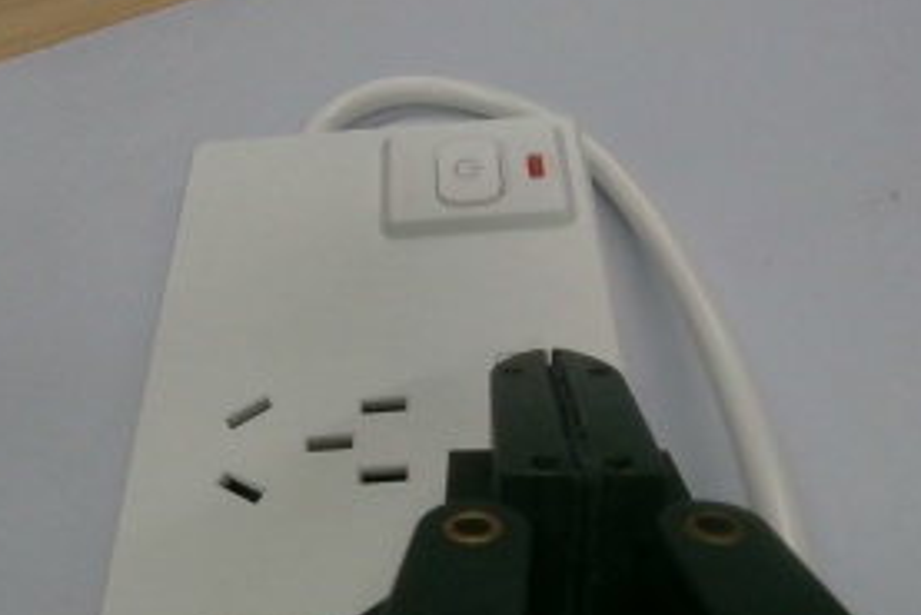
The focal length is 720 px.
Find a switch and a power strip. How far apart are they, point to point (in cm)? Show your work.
Switch: pixel (470, 157), depth ≈ 14.9 cm
Power strip: pixel (387, 250), depth ≈ 14.1 cm
Offset across the image ≈ 2.6 cm
Depth offset = 14.9 - 14.1 = 0.8 cm
Straight-line distance = √(offset across the image² + depth offset²) = √(2.6² + 0.8²) = 2.7 cm
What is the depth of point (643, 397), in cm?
15.1
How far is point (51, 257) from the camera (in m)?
0.177
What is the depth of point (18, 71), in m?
0.215
